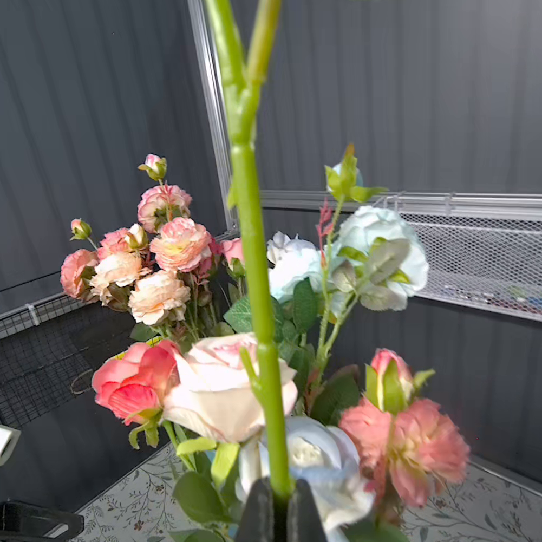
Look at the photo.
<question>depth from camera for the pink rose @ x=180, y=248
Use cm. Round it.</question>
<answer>About 48 cm.</answer>
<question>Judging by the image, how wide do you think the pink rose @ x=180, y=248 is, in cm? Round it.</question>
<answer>About 8 cm.</answer>
